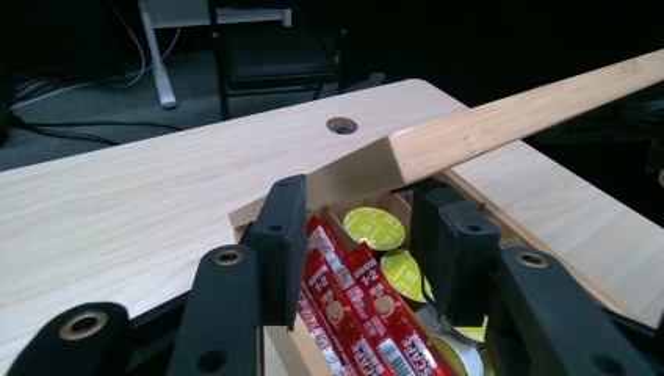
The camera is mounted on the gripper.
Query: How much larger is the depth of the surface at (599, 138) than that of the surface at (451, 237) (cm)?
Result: Compared with the surface at (451, 237), the surface at (599, 138) is farther from the lens by 14.6 centimetres.
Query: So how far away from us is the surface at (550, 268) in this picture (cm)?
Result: The depth of the surface at (550, 268) is 6.4 centimetres.
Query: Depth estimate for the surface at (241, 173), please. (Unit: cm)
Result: The camera is separated from the surface at (241, 173) by 43.7 centimetres.
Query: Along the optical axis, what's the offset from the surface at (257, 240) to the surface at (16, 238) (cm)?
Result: The surface at (16, 238) is farther from the camera than the surface at (257, 240) by 26.3 centimetres.
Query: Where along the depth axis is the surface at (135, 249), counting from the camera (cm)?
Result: In this image, the depth of the surface at (135, 249) is roughly 33.8 centimetres.
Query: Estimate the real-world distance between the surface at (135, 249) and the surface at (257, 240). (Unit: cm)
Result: The surface at (135, 249) and the surface at (257, 240) sit about 32.4 centimetres from each other.
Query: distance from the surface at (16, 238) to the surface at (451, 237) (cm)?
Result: The straight-line distance between the surface at (16, 238) and the surface at (451, 237) is 43.1 centimetres.
